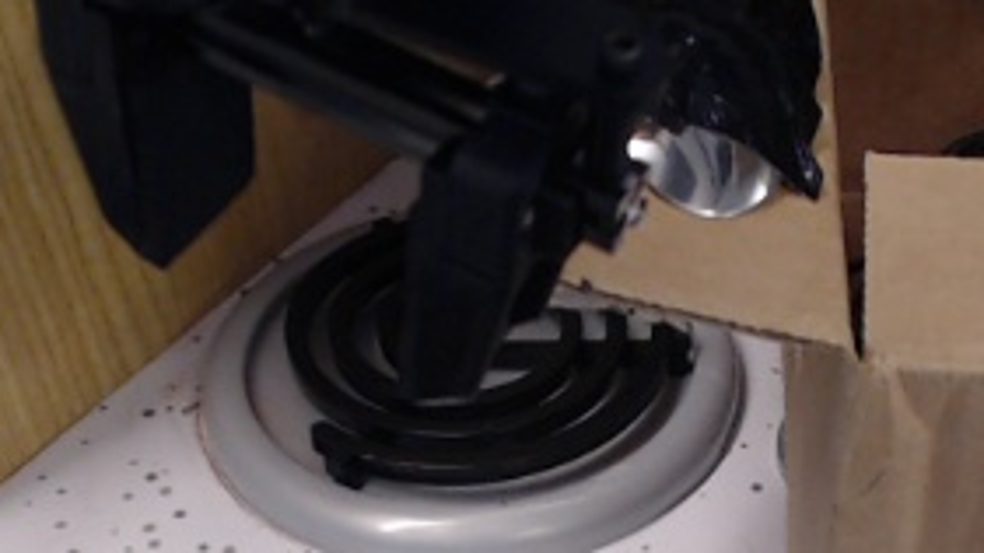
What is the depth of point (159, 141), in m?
0.314
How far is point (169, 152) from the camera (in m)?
0.318
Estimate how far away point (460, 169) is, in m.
0.278
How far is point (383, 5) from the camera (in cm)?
27.1
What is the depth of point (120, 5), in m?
0.291
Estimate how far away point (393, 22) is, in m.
0.270
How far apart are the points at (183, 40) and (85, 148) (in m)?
0.025
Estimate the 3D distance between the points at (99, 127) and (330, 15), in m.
0.053
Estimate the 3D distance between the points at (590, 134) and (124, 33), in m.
0.067
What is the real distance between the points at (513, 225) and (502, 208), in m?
0.004
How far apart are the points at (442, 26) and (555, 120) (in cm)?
1.9
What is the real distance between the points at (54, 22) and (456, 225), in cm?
6.5
